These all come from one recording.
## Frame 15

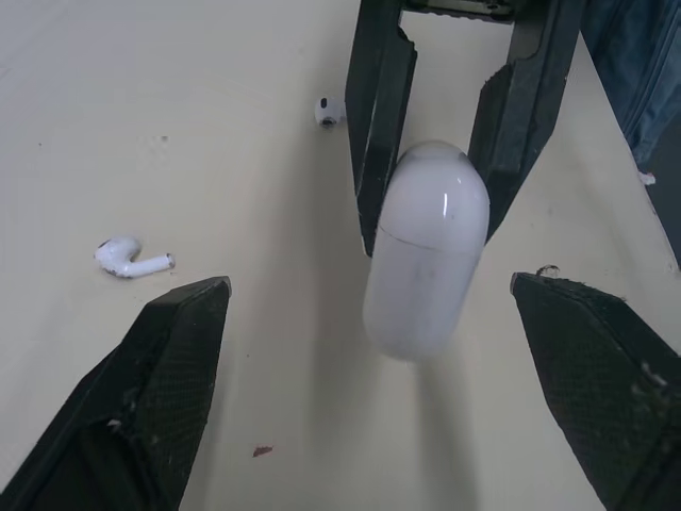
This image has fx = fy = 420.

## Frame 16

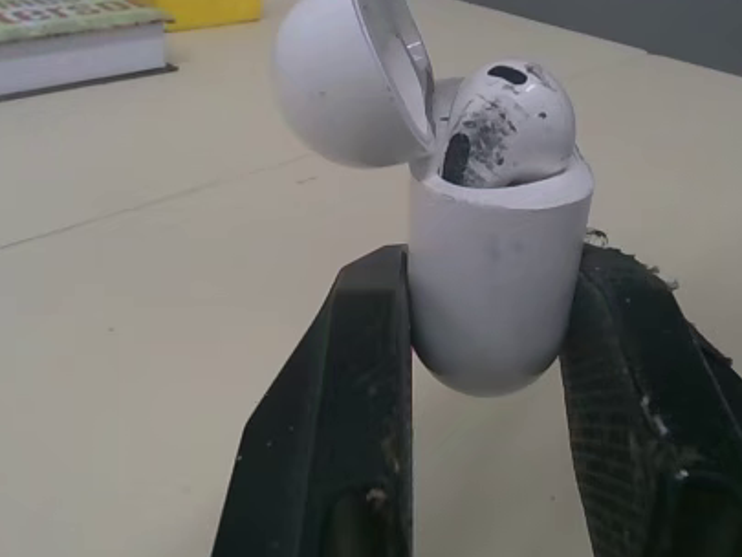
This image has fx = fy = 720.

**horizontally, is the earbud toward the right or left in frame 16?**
right

